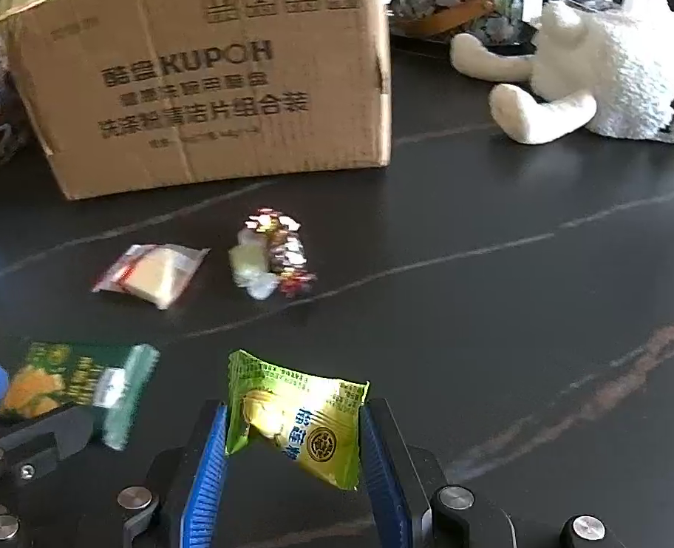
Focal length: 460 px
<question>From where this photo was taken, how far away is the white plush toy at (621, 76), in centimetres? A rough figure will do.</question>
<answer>28 centimetres</answer>
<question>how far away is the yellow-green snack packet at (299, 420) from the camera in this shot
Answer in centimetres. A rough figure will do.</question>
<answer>11 centimetres</answer>
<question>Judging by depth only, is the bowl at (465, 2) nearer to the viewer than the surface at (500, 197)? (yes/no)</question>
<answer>no</answer>
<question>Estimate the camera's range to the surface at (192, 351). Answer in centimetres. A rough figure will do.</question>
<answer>21 centimetres</answer>
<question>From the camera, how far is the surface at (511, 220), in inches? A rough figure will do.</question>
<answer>10 inches</answer>
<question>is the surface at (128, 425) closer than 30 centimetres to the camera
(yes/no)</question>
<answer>yes</answer>
